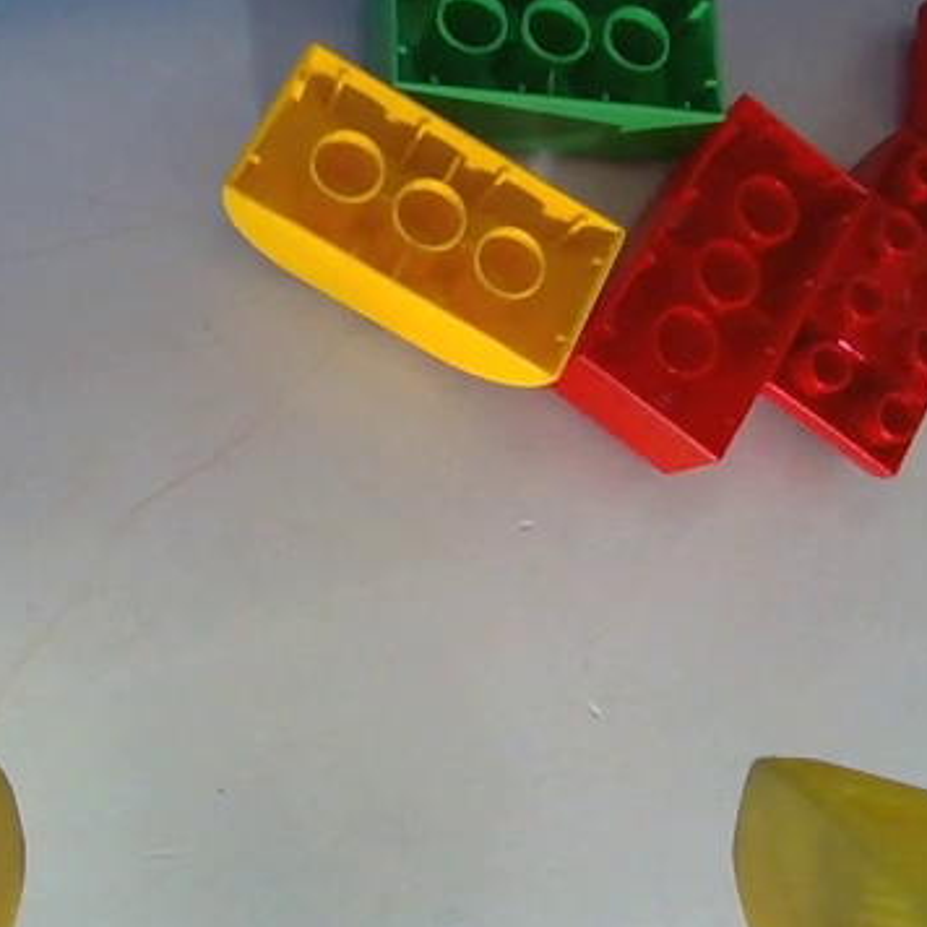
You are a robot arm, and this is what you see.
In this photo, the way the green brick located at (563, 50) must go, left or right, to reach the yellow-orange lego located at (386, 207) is left.
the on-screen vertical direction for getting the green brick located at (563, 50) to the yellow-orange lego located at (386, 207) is down
